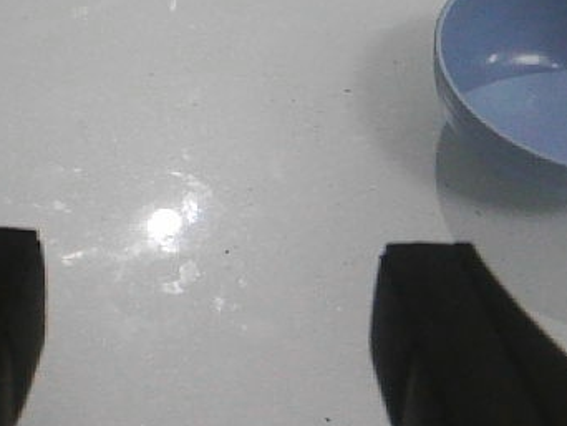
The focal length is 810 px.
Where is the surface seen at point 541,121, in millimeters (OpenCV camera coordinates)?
(135, -49, 439)

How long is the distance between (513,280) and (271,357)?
0.12 meters

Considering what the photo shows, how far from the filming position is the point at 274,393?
355 millimetres

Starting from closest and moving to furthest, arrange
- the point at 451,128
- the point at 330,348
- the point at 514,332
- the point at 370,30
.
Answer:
the point at 514,332, the point at 330,348, the point at 451,128, the point at 370,30

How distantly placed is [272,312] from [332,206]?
0.06m

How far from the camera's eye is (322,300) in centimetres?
37.9

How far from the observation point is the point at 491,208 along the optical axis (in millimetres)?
414

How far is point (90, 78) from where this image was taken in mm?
439

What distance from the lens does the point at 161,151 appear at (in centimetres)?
41.6

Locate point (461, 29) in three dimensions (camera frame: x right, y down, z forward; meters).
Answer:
(0.094, -0.097, 0.427)

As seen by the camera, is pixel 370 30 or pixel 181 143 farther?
pixel 370 30

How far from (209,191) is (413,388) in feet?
1.03

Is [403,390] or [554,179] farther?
[554,179]

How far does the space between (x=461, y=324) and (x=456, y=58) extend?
35.2cm

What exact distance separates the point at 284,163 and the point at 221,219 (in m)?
0.05

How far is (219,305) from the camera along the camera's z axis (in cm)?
37.3

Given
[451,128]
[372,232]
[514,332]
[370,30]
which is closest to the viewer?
[514,332]

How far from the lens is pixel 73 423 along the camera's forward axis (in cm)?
34.2

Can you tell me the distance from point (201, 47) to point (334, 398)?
21.0 cm

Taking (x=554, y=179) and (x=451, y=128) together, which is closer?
(x=554, y=179)

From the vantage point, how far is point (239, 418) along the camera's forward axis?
34.8 cm

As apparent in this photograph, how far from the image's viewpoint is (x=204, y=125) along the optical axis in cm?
42.7

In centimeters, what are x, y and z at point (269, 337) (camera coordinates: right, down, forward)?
(-0.7, 5.4, 36.8)
